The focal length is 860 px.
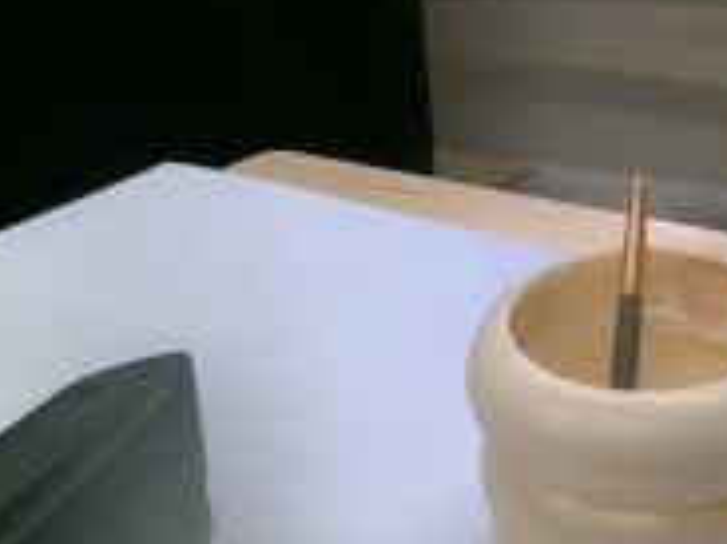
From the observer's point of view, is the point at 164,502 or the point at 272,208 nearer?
the point at 164,502

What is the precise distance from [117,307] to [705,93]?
129.7cm

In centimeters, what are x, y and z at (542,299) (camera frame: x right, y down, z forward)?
(5.5, 0.8, 25.8)

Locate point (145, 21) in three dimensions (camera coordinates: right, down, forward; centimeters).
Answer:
(-33.9, -40.1, 151.3)

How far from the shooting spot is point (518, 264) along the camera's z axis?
486mm

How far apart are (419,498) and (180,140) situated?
4.355 ft

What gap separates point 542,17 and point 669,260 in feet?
5.052

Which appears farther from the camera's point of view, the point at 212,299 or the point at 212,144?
the point at 212,144

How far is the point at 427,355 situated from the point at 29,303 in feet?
0.827

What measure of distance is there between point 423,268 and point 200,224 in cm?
18.0

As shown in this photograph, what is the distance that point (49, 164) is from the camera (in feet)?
4.528

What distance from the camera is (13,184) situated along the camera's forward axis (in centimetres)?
133.6

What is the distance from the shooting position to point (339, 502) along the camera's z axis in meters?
0.333

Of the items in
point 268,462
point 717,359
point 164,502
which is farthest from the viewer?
point 268,462

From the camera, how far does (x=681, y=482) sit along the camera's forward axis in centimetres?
19.7

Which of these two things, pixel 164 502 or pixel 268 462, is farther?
pixel 268 462

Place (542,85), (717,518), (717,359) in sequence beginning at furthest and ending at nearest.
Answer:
1. (542,85)
2. (717,359)
3. (717,518)

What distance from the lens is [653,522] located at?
20.8 cm

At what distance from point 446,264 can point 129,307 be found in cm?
17.9

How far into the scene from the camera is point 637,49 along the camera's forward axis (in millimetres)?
1577

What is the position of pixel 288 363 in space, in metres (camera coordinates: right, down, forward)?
(-0.034, 0.045, 0.432)

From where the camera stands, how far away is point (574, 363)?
10.93 inches

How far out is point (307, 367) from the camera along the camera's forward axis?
0.426m
